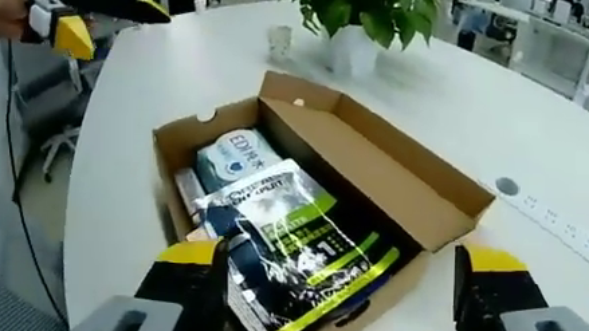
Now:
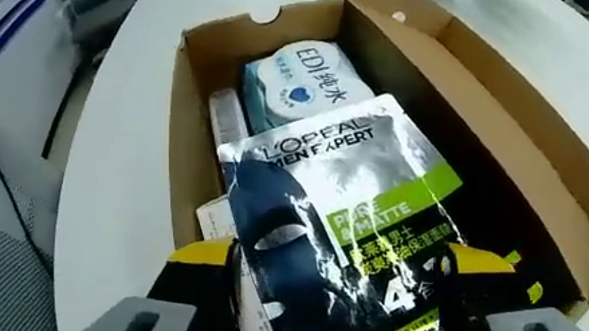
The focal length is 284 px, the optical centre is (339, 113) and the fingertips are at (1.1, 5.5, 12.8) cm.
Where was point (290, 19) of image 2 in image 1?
[223, 116]
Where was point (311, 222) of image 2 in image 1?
[252, 232]
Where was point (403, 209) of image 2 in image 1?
[302, 219]
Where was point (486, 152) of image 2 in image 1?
[351, 184]
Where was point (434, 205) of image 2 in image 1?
[320, 216]
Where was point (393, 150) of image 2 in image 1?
[294, 190]
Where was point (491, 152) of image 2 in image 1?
[354, 184]
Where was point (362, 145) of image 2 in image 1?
[276, 190]
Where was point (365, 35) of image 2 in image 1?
[274, 121]
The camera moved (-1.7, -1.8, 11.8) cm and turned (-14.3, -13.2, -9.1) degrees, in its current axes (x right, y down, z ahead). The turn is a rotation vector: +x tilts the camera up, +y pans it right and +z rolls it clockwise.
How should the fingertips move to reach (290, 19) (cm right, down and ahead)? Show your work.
In image 1: (223, 116)
Lens distortion: too large to triangulate
Estimated depth ~ 24.1 cm
Right of the camera ~ -4.4 cm
Down from the camera ~ -8.4 cm
From the fingertips = (right, down, depth) - fingertips = (-4.4, -8.4, 24.1) - (1.1, 5.5, 12.8) = (-5.5, -13.9, 11.3) cm
Between the fingers? no
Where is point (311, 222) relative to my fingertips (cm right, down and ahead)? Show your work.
In image 1: (252, 232)
Lens distortion: too large to triangulate
Estimated depth ~ 12.6 cm
Right of the camera ~ -1.3 cm
Down from the camera ~ 5.1 cm
From the fingertips = (right, down, depth) - fingertips = (-1.3, 5.1, 12.6) - (1.1, 5.5, 12.8) = (-2.4, -0.4, -0.2) cm
Between the fingers? maybe
